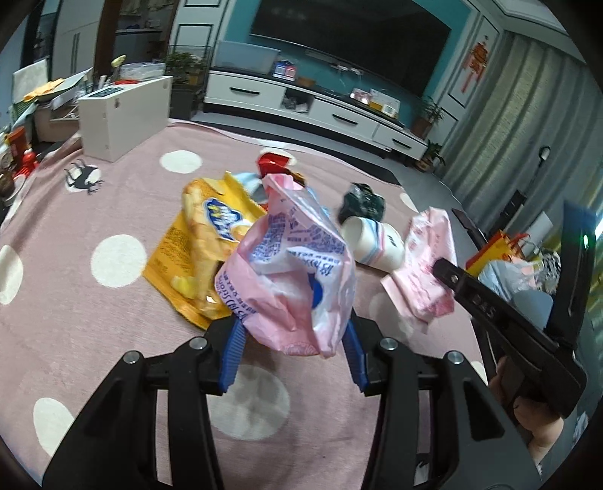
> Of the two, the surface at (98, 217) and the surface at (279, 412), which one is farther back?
The farther one is the surface at (98, 217).
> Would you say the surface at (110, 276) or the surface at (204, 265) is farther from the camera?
The surface at (110, 276), I'd say.
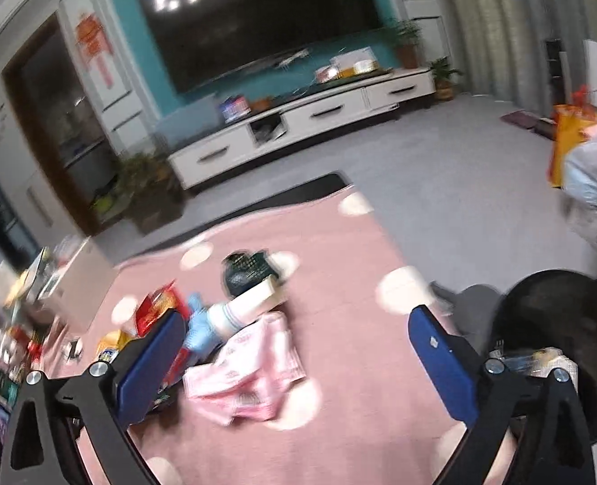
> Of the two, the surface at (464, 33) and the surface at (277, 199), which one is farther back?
The farther one is the surface at (464, 33).
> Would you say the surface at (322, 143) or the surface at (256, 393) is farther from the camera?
The surface at (322, 143), I'd say.
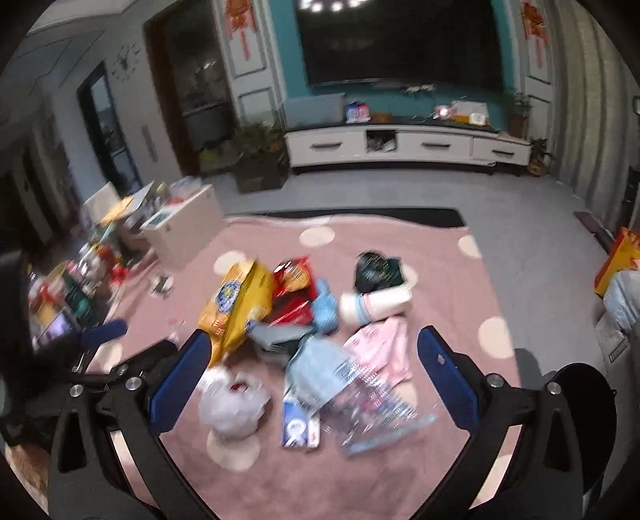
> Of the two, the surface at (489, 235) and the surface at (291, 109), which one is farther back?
The farther one is the surface at (291, 109).
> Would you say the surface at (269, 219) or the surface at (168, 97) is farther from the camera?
The surface at (168, 97), I'd say.
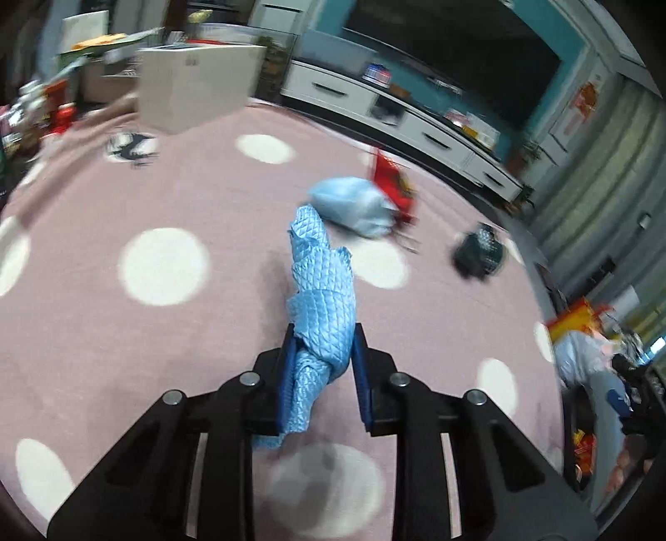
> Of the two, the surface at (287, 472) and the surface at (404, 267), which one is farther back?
The farther one is the surface at (404, 267).
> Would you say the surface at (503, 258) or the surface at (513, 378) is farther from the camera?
The surface at (503, 258), I'd say.
